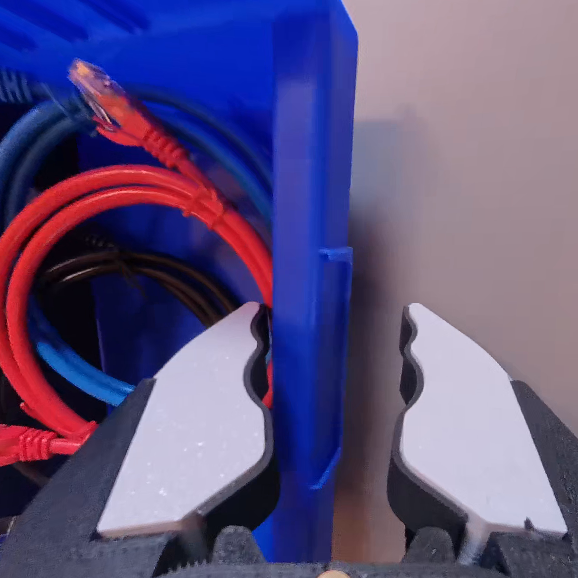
Determine the distance from the blue bin @ (x=309, y=174) to the plain wall @ (x=570, y=75). Use cm.
They're about 9.2cm apart.
Camera-to-plain wall @ (x=570, y=75) range, in cm?
Approximately 11.7cm.
Compute the norm of the vector from the surface at (x=182, y=358) to the surface at (x=445, y=3). Use cm.
Estimated: 14.0cm.
distance the surface at (x=312, y=55) and the surface at (x=294, y=24)
Use cm.
Just about 0.8cm.
If I'm looking through this camera, how far away is the blue bin @ (x=309, y=174), in cm?
Approximately 10.0cm.
Guess how far the surface at (x=394, y=64) is from the lens. Use cm.
The depth is 14.2cm.
How far away from the viewer does the surface at (x=312, y=55) sit, in cm?
About 9.7cm.
